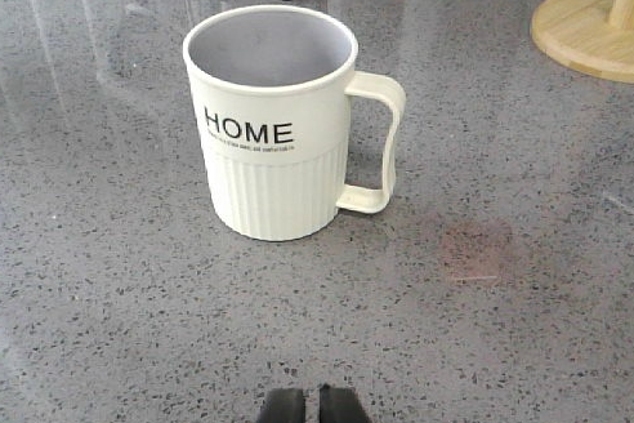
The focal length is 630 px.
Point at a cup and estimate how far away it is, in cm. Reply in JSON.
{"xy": [275, 115], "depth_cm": 28.8}
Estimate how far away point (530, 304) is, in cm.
32.2
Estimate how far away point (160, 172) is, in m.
0.388
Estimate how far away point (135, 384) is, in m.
0.287
